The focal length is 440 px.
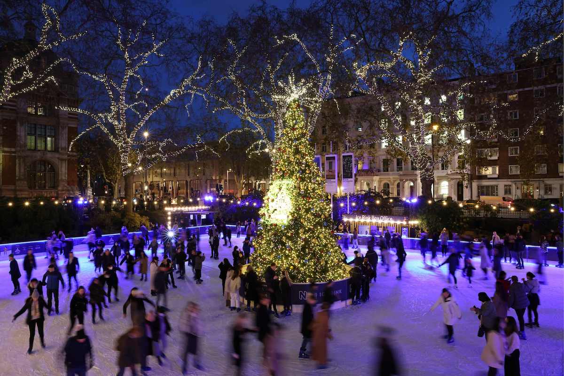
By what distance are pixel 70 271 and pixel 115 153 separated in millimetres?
32111

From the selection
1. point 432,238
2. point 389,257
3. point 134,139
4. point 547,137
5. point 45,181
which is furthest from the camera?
point 45,181

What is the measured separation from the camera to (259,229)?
13.6 m

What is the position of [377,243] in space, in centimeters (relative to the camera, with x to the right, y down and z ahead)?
(477, 277, 2184)

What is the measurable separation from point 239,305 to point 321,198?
392 centimetres

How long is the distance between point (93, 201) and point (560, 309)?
123 feet

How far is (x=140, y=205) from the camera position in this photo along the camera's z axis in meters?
40.4

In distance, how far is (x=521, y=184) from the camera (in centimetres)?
4769

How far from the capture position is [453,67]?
2686 centimetres

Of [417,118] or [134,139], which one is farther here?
[134,139]

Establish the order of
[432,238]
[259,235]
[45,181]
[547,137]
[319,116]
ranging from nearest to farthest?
[259,235] < [432,238] < [547,137] < [45,181] < [319,116]

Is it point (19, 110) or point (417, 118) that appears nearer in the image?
point (417, 118)

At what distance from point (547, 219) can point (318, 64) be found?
59.1 ft

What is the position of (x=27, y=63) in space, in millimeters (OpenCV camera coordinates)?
(-12237, -5988, 20984)

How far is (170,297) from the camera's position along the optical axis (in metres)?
13.5

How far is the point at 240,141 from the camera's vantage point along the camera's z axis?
55656 mm

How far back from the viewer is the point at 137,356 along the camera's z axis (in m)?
6.85

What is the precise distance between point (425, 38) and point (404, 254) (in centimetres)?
1566

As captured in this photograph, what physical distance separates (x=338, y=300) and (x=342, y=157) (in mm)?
13332

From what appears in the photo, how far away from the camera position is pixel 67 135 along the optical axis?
48.3 metres

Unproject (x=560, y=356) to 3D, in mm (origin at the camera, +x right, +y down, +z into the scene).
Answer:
(5558, 3363, 8695)

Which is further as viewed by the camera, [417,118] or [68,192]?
[68,192]

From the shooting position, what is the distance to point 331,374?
784 centimetres
